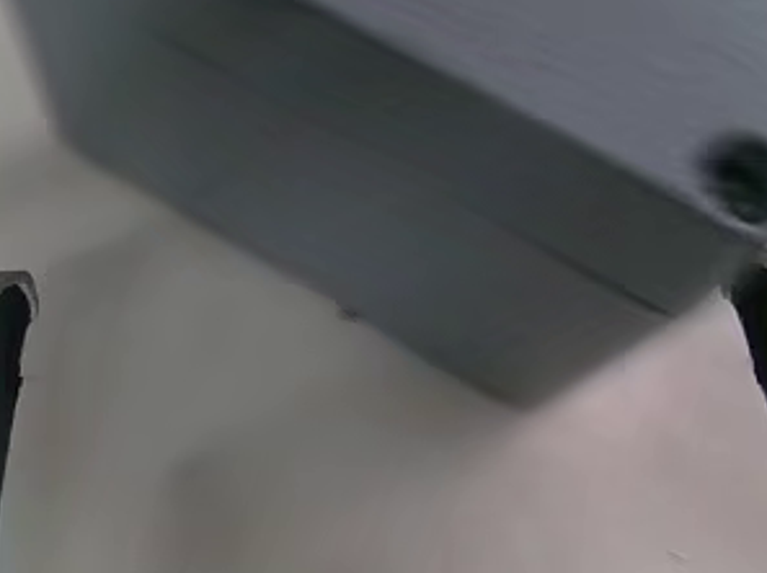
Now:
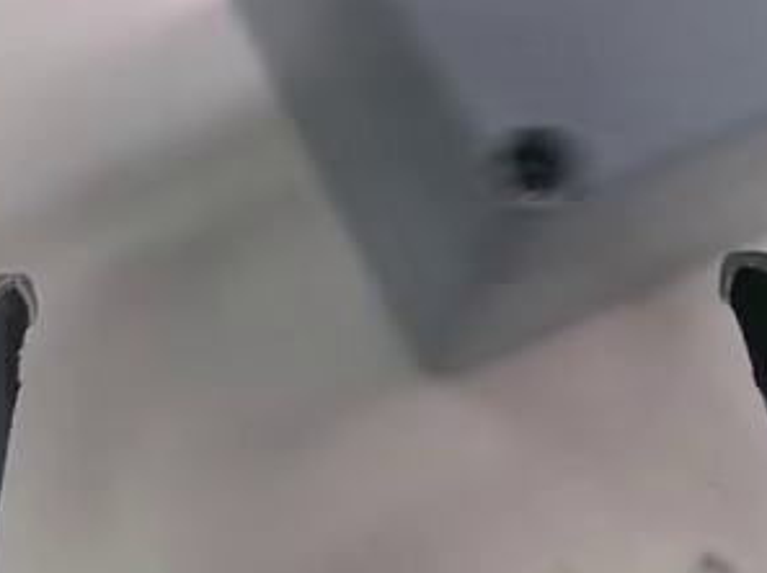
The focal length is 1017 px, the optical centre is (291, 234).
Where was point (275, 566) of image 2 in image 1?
out of view
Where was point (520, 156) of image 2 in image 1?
moved
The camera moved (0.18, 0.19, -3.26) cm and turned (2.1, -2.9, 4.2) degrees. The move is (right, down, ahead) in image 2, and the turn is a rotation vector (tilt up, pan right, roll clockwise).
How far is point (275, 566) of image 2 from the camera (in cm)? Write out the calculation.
In image 1: out of view, so can't triangulate
Depth ≈ 13.4 cm
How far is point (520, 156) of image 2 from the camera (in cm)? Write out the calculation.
In image 1: it moved, so can't triangulate
Depth ≈ 9.5 cm
